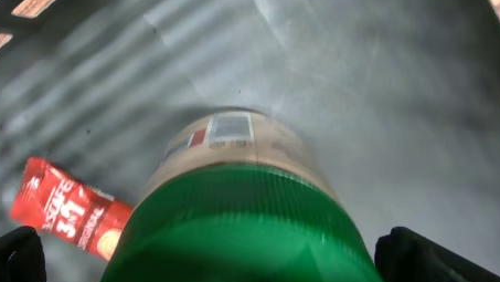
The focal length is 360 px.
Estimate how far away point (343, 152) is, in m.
0.150
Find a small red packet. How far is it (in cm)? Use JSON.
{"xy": [63, 207], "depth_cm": 15.4}
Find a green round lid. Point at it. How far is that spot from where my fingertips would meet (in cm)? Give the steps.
Where the fingertips would meet: at (211, 245), depth: about 9.5 cm
Green round lid: at (242, 244), depth: about 6.8 cm
Forward = object depth - fingertip depth = 6.8 - 9.5 = -2.7 cm
Right of the fingertips: about 0.6 cm
Down from the fingertips: about -1.0 cm
Distance = sqrt(forward^2 + right^2 + down^2) = sqrt((-2.7)^2 + 0.6^2 + (-1.0)^2) = 2.9 cm
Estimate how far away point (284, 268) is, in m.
0.068
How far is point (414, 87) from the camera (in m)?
0.141
